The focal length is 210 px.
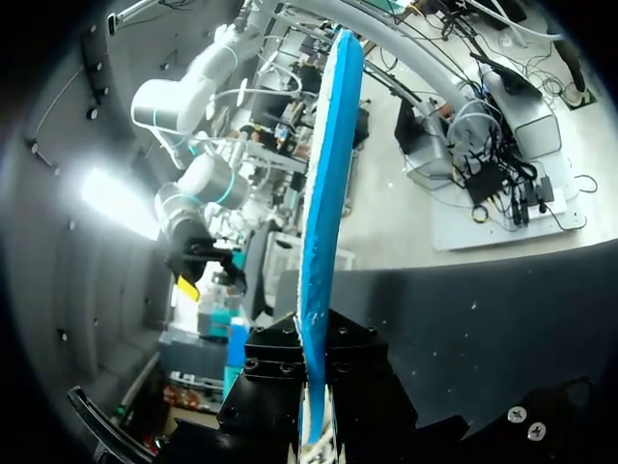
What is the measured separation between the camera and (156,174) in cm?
288.3

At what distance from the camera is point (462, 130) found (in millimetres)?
646

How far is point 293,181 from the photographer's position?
2434mm

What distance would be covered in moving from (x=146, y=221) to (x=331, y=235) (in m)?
3.455

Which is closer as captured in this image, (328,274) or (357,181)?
(328,274)

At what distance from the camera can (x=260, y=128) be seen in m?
2.157

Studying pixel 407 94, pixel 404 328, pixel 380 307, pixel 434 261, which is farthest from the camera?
pixel 434 261

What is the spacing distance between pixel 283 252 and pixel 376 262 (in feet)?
2.167

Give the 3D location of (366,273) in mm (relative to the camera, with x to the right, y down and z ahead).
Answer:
(81, 55, 312)

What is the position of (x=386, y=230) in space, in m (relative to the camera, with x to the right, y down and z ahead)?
(0.498, -0.051, 1.358)

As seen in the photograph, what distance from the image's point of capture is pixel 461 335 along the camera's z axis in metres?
0.142

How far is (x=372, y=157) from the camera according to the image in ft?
5.771

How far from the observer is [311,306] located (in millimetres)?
67

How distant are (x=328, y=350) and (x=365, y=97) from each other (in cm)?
287.0

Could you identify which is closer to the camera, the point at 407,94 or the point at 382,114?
the point at 407,94

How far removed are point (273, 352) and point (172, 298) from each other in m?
5.687

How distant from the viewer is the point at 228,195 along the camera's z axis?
0.473m

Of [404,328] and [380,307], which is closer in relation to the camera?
[404,328]

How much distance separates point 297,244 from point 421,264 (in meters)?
0.841

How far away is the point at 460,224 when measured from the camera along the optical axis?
76.0 cm

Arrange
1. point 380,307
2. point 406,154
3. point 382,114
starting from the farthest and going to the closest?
point 382,114
point 406,154
point 380,307

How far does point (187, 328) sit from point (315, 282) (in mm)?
5758

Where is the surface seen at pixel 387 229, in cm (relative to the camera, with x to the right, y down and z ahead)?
(50.4, -5.8, 135.5)
